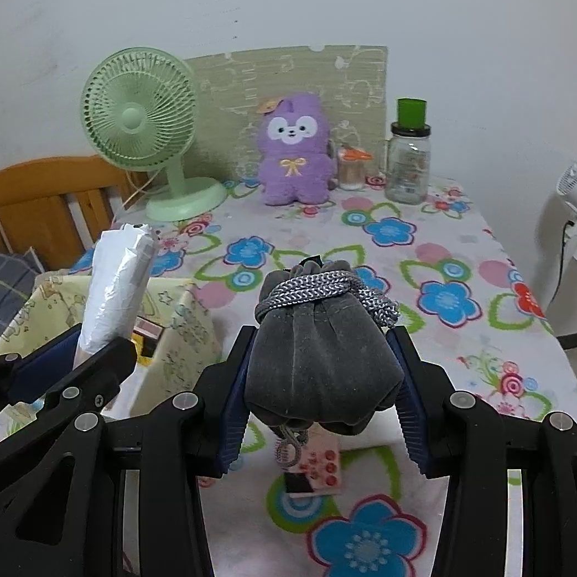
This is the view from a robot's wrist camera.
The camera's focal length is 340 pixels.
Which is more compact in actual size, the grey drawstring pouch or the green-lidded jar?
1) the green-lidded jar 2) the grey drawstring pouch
2
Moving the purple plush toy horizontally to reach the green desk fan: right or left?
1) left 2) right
1
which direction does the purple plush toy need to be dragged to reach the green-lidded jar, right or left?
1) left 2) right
2
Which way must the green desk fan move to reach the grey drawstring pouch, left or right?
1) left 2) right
2
